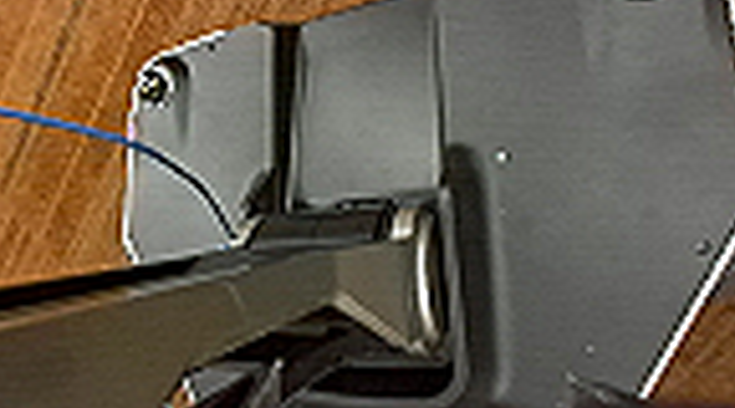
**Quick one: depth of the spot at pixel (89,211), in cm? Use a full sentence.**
Seen from the camera, the spot at pixel (89,211) lies at a depth of 99.8 cm.

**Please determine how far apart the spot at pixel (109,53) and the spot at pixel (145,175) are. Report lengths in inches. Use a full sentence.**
The real-world distance between the spot at pixel (109,53) and the spot at pixel (145,175) is approximately 22.2 in.

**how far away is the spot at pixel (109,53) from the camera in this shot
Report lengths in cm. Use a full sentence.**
The distance between the lens and the spot at pixel (109,53) is 97.7 cm.

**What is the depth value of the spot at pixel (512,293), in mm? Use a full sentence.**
The camera sees the spot at pixel (512,293) at a depth of 383 mm.

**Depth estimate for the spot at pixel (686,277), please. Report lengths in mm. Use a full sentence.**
The spot at pixel (686,277) lies at roughly 347 mm from the camera.

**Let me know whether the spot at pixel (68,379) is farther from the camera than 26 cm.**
No

